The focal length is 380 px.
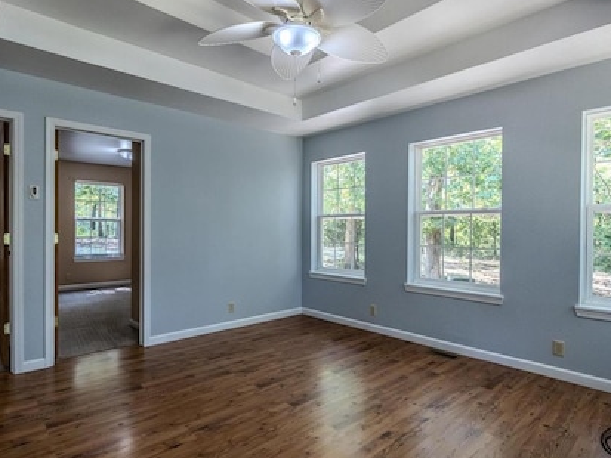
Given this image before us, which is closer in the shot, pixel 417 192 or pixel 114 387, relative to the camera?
pixel 114 387

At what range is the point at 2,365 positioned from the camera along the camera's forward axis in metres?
3.17

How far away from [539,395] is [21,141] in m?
4.58

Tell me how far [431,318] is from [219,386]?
7.57 feet

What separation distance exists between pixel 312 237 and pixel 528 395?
10.2 ft

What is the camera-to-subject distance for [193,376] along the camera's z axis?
3.13 m

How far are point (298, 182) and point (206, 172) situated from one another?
4.95 feet

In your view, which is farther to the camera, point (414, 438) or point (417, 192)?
point (417, 192)

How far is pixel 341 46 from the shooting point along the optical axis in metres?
2.39

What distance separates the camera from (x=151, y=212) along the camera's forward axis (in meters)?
3.90

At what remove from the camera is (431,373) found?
132 inches

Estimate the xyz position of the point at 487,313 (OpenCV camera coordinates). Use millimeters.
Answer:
(1681, 795, 3685)

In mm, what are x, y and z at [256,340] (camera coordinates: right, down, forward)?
(-552, 1223, 4134)

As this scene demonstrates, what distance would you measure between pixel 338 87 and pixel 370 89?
46cm

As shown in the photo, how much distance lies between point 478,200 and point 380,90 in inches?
56.3

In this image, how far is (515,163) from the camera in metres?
3.52

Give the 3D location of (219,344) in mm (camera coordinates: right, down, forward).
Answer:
(-921, 1225, 3955)

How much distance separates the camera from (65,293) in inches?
263

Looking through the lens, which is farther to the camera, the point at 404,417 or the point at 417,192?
the point at 417,192

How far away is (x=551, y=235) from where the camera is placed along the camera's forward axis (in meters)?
3.34

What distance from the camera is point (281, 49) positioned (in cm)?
228

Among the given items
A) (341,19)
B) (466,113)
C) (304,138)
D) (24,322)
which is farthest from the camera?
(304,138)

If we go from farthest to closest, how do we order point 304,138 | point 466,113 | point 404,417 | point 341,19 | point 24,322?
point 304,138 > point 466,113 > point 24,322 > point 404,417 > point 341,19
